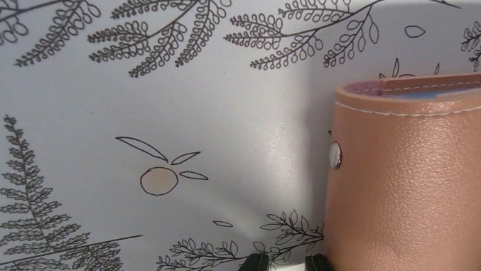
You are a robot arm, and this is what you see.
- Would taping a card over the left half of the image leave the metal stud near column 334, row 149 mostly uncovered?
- yes
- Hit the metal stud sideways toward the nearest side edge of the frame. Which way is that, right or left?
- right
